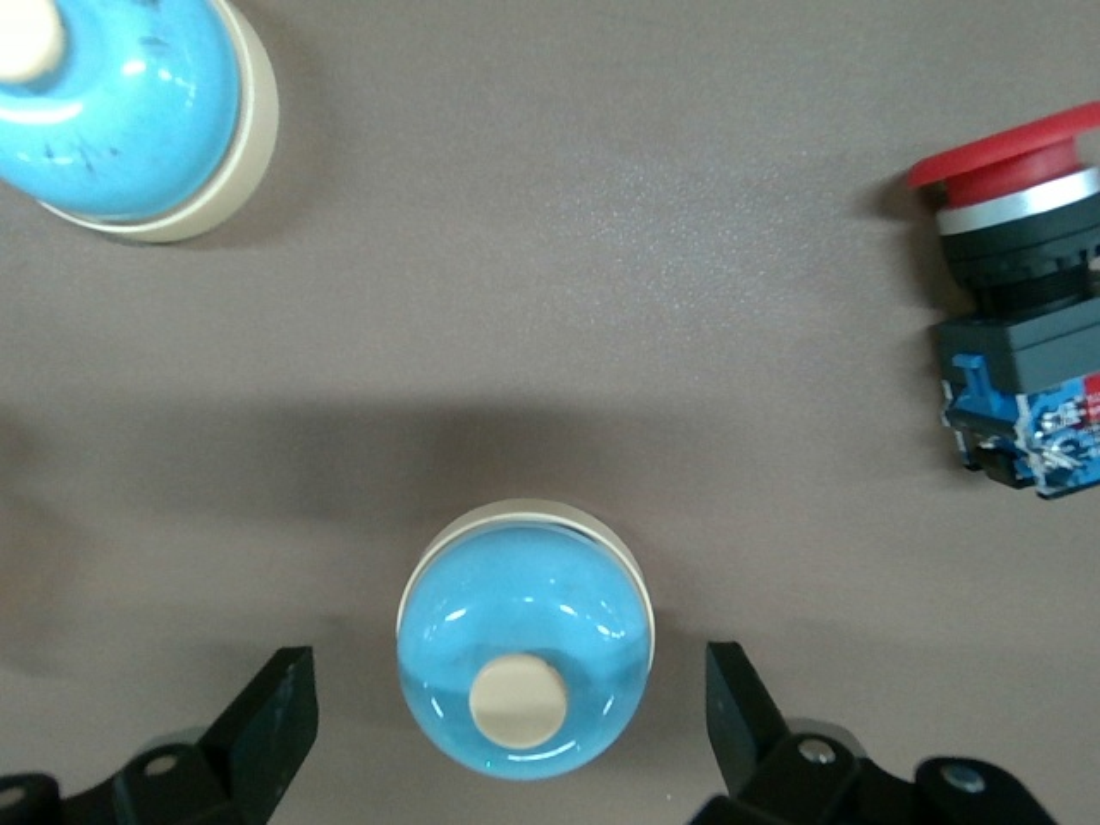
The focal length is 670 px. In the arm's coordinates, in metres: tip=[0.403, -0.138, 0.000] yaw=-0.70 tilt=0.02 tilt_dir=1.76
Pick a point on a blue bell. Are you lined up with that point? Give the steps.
Blue bell: pixel (525, 640)
Going straight down, the gripper lands at: (509, 657)
Offset right in the image ≈ 0.006 m
Offset up in the image ≈ 0.017 m
Image right, in the arm's axes = (cos(yaw), sin(yaw)) = (cos(-0.70), sin(-0.70)) = (0.765, -0.644)
Image up, in the arm's axes = (-sin(yaw), cos(yaw)) = (0.644, 0.765)
Move = offset right × image right + offset up × image up = 0.006 × (0.765, -0.644) + 0.017 × (0.644, 0.765) = (0.016, 0.009) m
Target = tip + move = (0.403, -0.138) + (0.016, 0.009) = (0.419, -0.129) m
Length of the move = √(0.016² + 0.009²) = 0.018 m
Lined up (within 0.02 m)? 0.018 < 0.02, so yes
